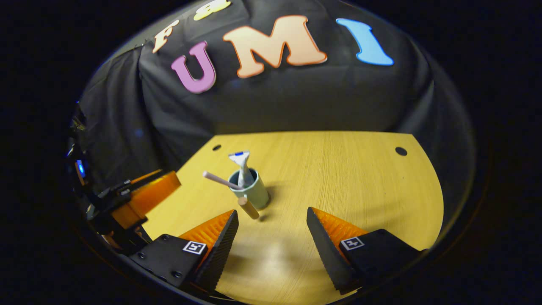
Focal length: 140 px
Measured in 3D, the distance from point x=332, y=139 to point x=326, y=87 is 24.7 cm.
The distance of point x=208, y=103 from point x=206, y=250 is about 73.4 cm.
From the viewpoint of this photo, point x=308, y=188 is 37.1 cm away.
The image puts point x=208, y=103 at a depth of 61.4 cm.
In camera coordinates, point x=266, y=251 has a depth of 24.3 cm.
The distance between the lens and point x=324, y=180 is 37.7 cm.
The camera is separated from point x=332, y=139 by 53.5 cm.
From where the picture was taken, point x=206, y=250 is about 6.3 cm away.
